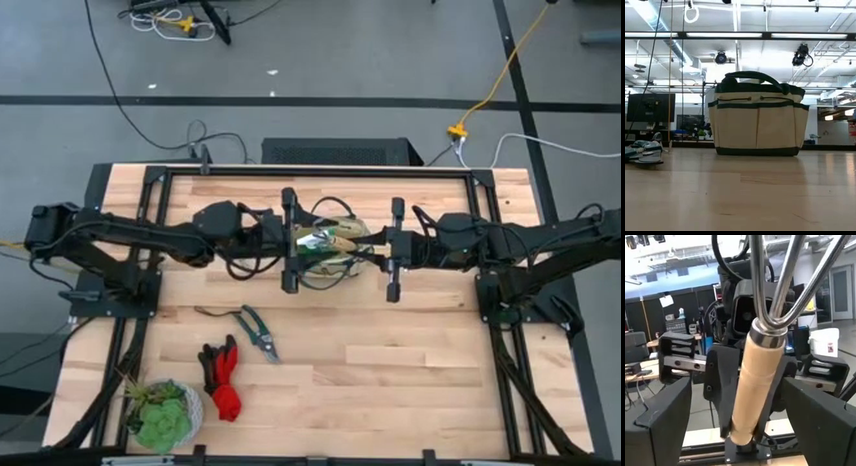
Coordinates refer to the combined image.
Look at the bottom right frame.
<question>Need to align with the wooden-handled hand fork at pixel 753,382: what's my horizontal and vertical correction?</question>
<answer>0.7 centimeters to the right, 0.6 centimeters up.</answer>
